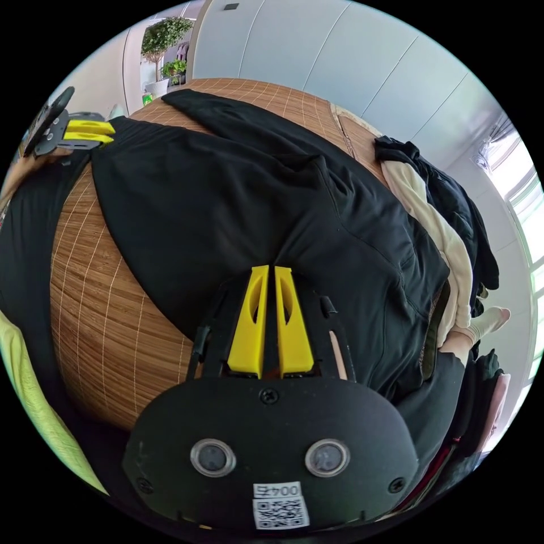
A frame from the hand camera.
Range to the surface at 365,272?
19.0 centimetres
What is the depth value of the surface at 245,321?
7.9 centimetres
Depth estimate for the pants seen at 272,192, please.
18.7 centimetres
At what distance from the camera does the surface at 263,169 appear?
19.5 centimetres
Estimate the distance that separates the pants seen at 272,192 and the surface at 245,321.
17.1 centimetres
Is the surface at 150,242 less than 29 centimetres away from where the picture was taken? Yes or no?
yes
